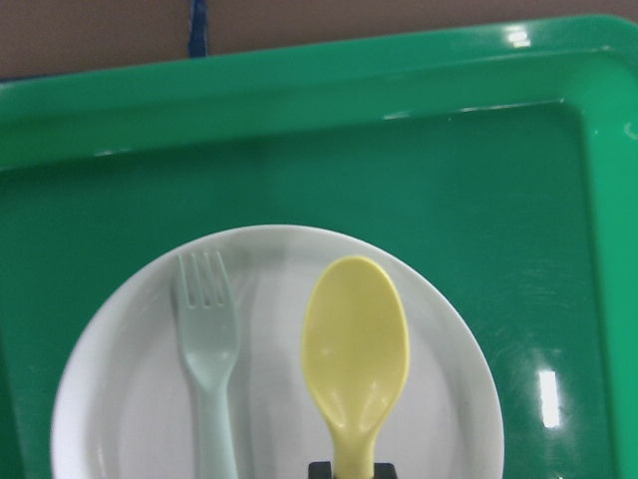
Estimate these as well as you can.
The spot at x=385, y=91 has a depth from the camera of nineteen centimetres.
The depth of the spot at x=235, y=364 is twenty centimetres.
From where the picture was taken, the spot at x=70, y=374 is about nineteen centimetres away.
